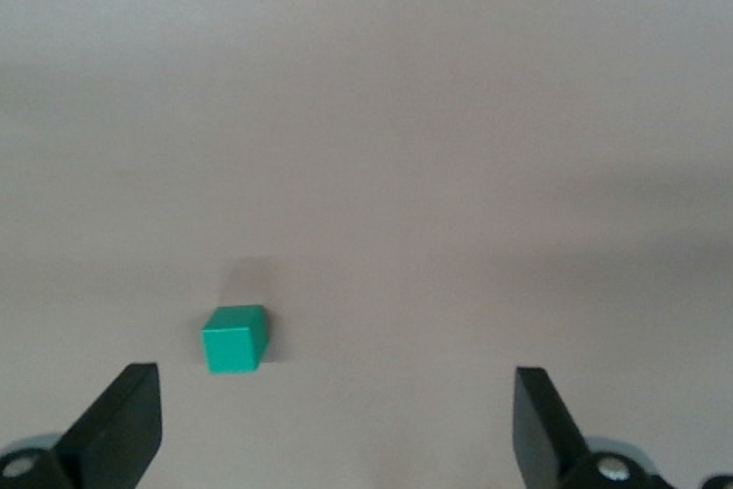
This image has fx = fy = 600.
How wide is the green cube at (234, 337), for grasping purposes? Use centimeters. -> 6.7
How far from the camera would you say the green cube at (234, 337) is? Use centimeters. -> 58.6
